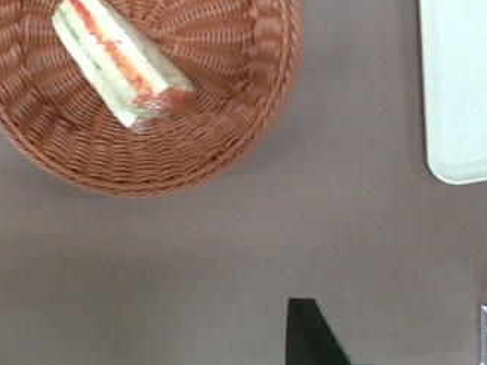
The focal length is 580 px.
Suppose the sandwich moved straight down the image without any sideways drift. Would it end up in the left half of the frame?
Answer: Yes
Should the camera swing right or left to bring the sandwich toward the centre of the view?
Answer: Left
